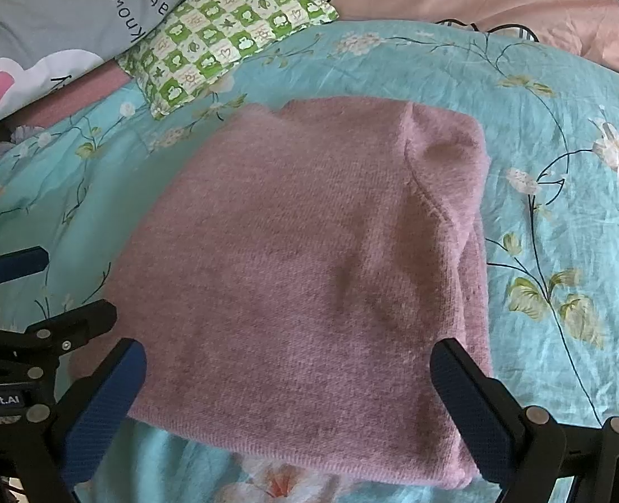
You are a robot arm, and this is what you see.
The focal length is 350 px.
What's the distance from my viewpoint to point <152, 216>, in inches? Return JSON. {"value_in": 7.3}
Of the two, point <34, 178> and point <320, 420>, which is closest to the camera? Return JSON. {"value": "point <320, 420>"}
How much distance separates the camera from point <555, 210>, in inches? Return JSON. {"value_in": 9.3}
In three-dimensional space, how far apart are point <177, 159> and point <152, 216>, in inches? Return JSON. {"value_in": 7.4}
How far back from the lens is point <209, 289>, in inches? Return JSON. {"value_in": 5.9}
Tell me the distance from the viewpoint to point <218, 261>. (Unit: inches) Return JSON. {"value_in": 6.3}
